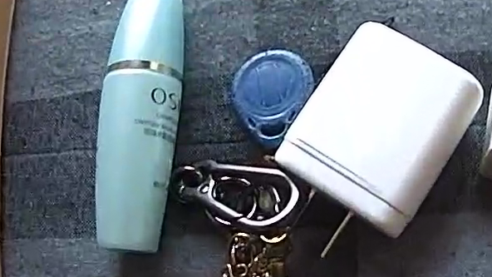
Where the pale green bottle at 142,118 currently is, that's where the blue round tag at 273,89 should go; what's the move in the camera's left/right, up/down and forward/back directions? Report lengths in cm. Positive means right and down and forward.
(-3.8, 1.0, -1.3)
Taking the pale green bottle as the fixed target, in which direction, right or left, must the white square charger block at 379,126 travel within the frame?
left
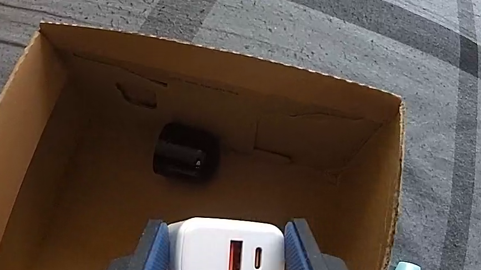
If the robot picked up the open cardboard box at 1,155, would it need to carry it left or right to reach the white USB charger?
right
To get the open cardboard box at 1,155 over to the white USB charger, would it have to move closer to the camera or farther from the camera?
closer
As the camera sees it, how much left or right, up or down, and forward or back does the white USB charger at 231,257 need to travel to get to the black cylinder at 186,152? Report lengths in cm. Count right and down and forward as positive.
(-2.9, -2.9, 12.4)
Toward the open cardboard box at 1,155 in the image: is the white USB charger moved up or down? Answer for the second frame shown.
up
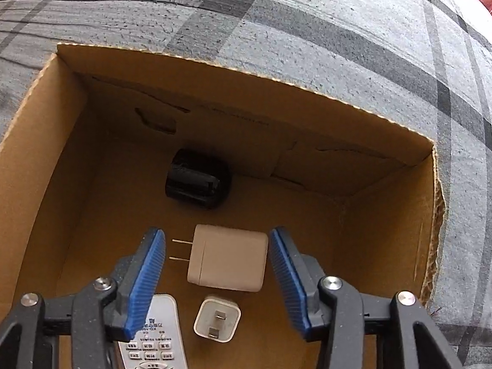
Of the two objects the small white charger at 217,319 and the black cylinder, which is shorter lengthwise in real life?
small white charger
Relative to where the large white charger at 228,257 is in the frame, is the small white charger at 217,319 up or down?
down
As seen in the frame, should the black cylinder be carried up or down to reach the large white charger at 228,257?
down
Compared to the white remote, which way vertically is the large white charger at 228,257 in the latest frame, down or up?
up
